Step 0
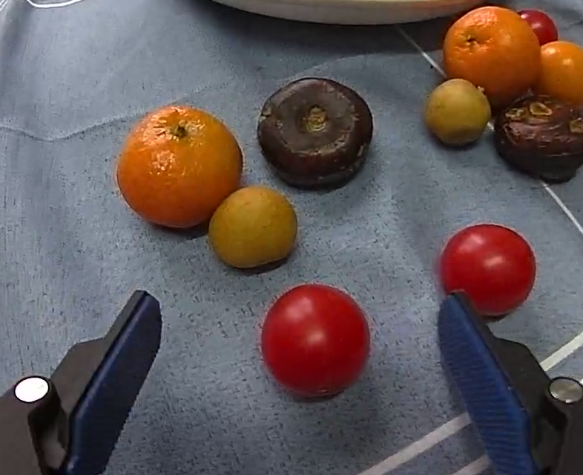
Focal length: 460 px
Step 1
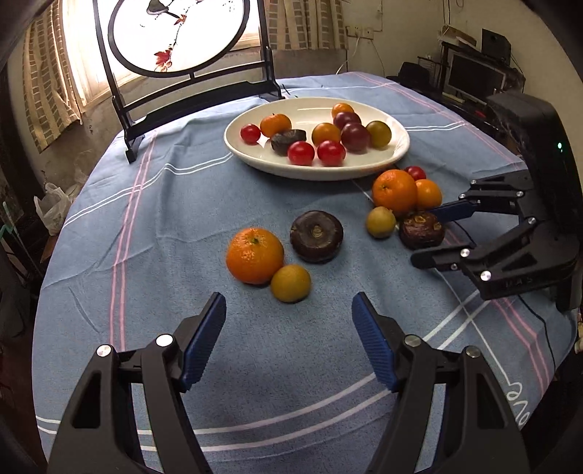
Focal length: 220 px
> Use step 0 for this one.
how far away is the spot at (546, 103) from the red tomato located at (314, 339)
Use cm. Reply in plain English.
13.7 cm or so.
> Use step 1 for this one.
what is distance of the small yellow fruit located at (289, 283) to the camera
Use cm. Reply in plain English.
Close to 14.5 cm.
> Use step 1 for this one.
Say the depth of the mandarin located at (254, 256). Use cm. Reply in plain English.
14.8 cm from the camera.
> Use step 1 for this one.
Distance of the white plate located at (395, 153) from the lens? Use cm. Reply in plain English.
About 22.4 cm from the camera.
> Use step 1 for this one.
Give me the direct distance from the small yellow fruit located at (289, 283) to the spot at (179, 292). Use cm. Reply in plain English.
Roughly 9.0 cm.
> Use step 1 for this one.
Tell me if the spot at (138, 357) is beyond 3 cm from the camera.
yes
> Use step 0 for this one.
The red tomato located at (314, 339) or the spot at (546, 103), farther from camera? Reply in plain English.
The spot at (546, 103) is the more distant one.
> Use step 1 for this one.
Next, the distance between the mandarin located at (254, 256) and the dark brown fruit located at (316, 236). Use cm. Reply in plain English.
5.0 cm or so.
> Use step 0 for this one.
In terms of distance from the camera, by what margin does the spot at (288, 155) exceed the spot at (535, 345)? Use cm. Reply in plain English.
I'd say 2.6 cm.
